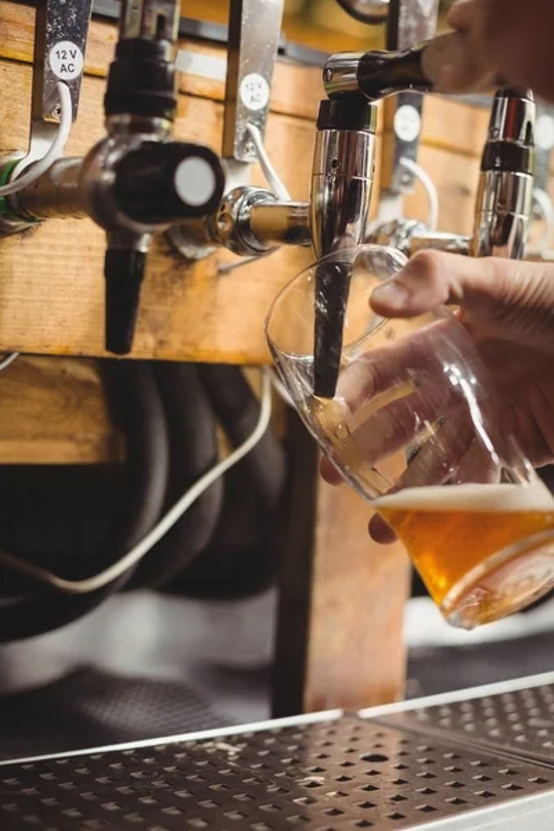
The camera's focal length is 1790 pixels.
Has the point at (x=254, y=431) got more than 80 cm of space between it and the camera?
Yes.
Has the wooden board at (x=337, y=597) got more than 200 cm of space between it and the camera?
No.
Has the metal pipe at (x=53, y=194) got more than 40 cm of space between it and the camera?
Yes.
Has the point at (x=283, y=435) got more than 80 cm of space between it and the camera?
Yes.
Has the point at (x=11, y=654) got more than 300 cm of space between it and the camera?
No.
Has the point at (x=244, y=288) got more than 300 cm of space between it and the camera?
No.
